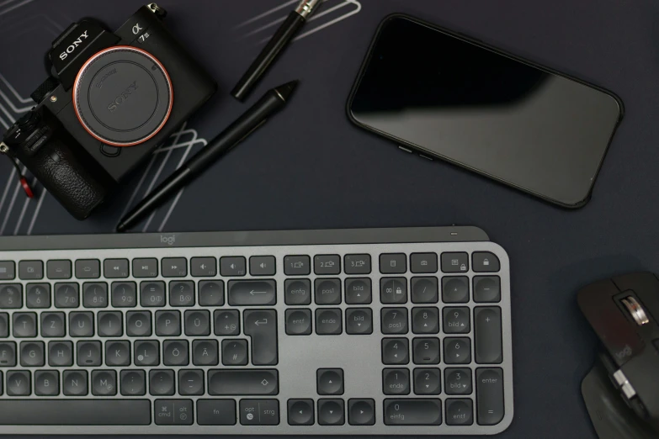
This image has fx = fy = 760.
the black stylus pen at (211, 151) depth (from camera) - 0.48 metres
the camera lens cap at (123, 96) observed depth - 0.47 metres
the enter key at (262, 335) range from camera - 0.46 metres
point-to-point distance the red accent ring on camera at (100, 55)–the smartphone at (484, 110) - 0.24 metres
the red accent ring on camera at (100, 55) camera distance - 0.47 metres
depth reading for the smartphone at (484, 110) - 0.48 metres
